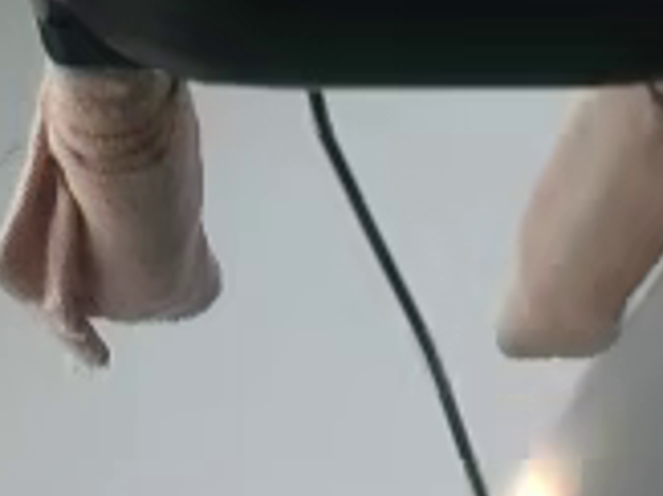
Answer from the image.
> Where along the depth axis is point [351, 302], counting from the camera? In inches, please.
Approximately 45.1 in
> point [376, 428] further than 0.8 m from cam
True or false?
True
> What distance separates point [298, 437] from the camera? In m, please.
Approximately 1.102 m
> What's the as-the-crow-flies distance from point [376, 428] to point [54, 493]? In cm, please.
Approximately 30.9 cm
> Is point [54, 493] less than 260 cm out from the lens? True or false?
True
